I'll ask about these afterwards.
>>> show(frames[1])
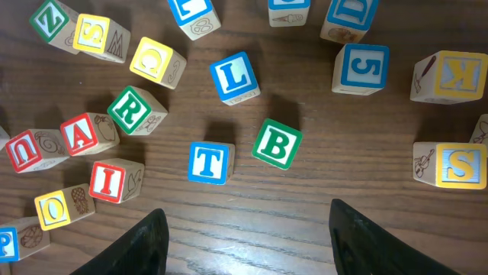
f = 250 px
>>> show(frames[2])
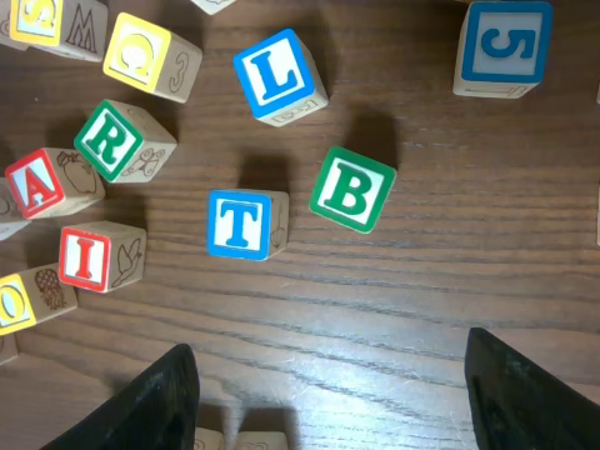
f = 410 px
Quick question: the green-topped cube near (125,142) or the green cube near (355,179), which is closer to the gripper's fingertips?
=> the green cube
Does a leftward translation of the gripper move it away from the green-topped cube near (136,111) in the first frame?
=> nope
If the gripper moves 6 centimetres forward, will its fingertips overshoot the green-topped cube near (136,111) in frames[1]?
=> nope
